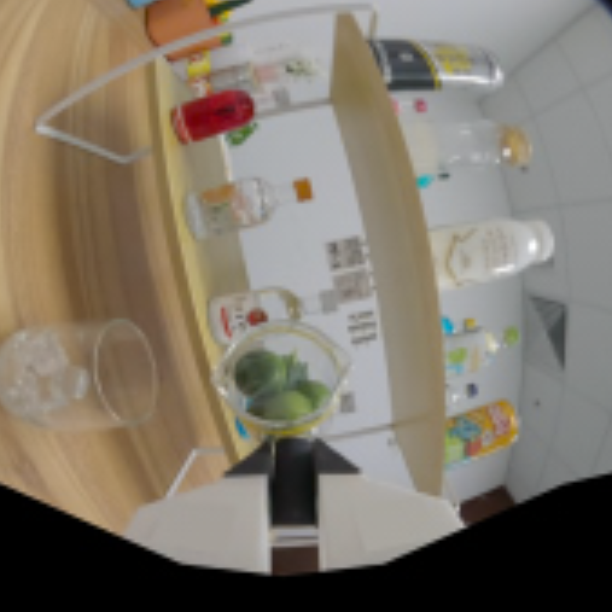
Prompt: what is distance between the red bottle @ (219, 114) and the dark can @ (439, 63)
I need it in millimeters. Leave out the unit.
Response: 195

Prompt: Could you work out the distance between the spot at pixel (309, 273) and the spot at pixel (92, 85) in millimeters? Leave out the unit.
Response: 1879

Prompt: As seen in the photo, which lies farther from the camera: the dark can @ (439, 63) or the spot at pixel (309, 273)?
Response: spot at pixel (309, 273)

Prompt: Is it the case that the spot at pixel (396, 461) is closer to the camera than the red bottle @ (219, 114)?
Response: No

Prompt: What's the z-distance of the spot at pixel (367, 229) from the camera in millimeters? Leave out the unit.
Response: 363

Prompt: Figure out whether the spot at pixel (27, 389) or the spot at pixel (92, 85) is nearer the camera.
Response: spot at pixel (27, 389)

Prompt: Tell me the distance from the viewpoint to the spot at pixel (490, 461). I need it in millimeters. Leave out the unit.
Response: 2401

